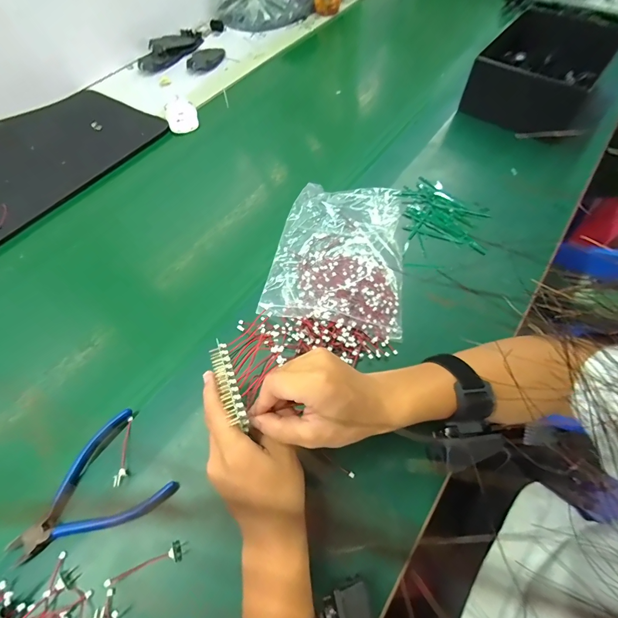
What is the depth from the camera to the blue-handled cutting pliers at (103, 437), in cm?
32.0
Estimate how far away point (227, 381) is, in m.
0.28
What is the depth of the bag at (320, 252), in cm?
45.1
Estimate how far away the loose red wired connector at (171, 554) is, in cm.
29.8
